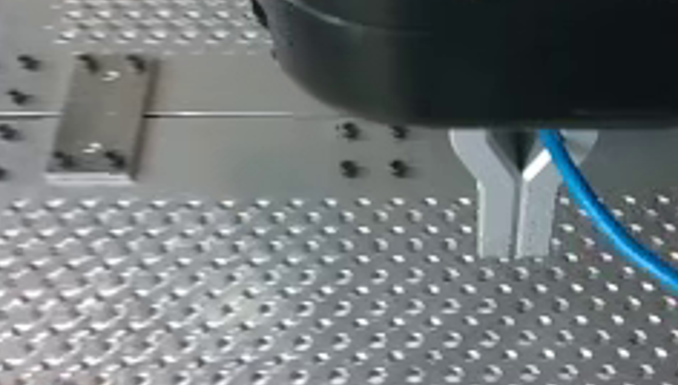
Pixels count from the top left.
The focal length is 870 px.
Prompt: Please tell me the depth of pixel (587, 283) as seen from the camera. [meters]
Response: 0.476

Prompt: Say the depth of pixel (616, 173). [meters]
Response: 0.518

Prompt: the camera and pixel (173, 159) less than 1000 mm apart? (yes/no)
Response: yes

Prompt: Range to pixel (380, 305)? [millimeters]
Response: 482

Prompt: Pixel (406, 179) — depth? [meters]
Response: 0.529

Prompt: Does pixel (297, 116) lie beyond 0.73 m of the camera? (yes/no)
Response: no

